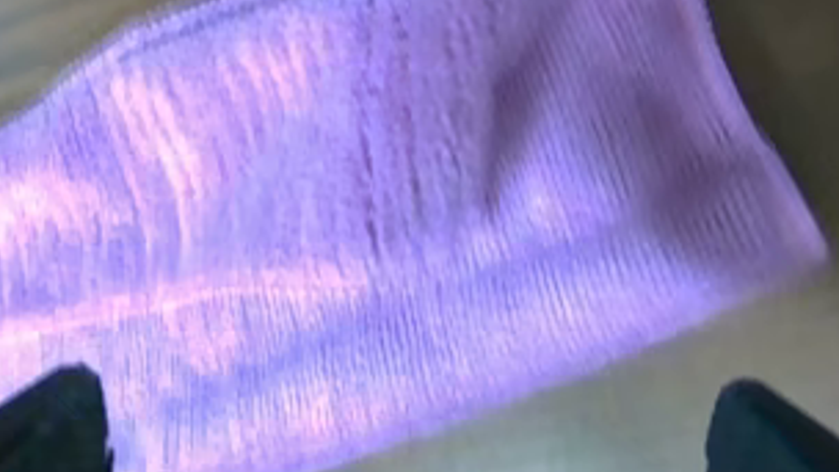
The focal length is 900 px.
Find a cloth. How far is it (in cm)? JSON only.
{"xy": [390, 186], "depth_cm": 17.9}
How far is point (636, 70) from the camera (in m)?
0.178
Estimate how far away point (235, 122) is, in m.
0.197
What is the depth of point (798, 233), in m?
0.165
